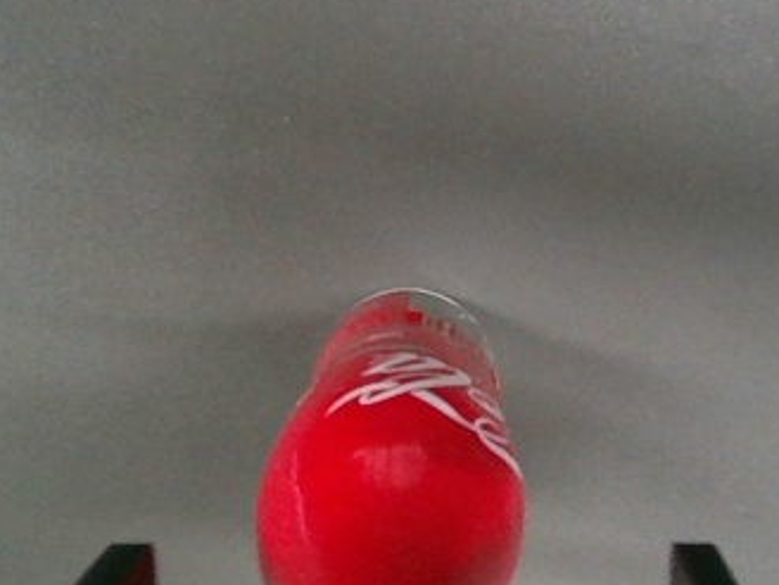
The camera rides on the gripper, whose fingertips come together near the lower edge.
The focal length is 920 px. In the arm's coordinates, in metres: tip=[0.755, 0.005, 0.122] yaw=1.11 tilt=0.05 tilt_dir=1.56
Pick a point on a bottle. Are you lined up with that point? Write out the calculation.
Bottle: pixel (393, 481)
Spot straight below the gripper: (402, 565)
Error right in the picture ≈ -0.002 m
Error up in the picture ≈ 0.015 m
Picture right, in the arm's axes = (cos(yaw), sin(yaw)) = (cos(1.11), sin(1.11)) = (0.445, 0.896)
Picture up, in the arm's axes = (-sin(yaw), cos(yaw)) = (-0.896, 0.445)
Move = error right × picture right + error up × picture up = -0.002 × (0.445, 0.896) + 0.015 × (-0.896, 0.445) = (-0.014, 0.005) m
New position = tip + move = (0.755, 0.005) + (-0.014, 0.005) = (0.741, 0.010) m
Length of the move = √((-0.014)² + 0.005²) = 0.015 m
Lined up (within 0.02 m)? 0.015 < 0.02, so yes
